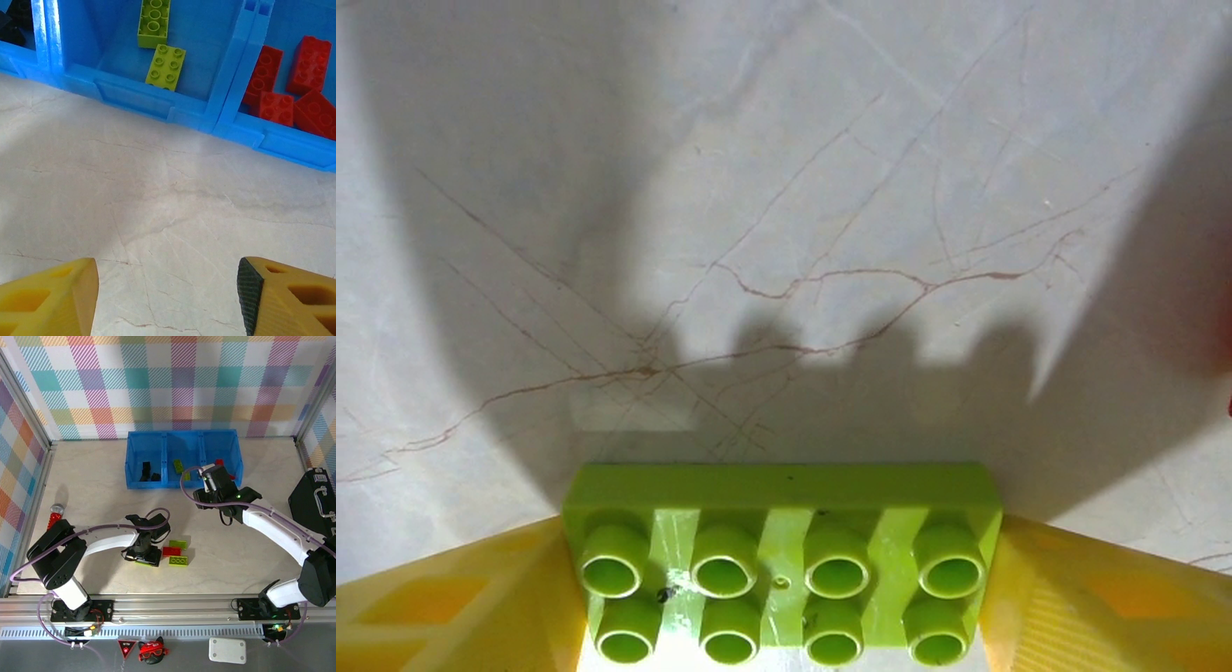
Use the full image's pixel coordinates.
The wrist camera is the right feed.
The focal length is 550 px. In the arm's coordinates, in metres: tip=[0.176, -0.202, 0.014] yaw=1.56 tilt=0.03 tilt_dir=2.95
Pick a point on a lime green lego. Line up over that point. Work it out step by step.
Lime green lego: pixel (782, 560)
Going straight down, the gripper lands at: (780, 545)
Gap right in the image: about 0.000 m
Gap up in the image: about 0.004 m
Image right, in the arm's axes = (cos(yaw), sin(yaw)) = (cos(1.56), sin(1.56)) = (0.011, 1.000)
Image up, in the arm's axes = (-sin(yaw), cos(yaw)) = (-1.000, 0.011)
Move = gap right * image right + gap up * image up = 0.000 * (0.011, 1.000) + 0.004 * (-1.000, 0.011) = (-0.004, 0.000) m
Target = tip + move = (0.176, -0.202) + (-0.004, 0.000) = (0.172, -0.202) m
Length of the move = sqrt((-0.004)^2 + 0.000^2) = 0.004 m
Already lined up (within 0.02 m)? 0.004 < 0.02, so yes
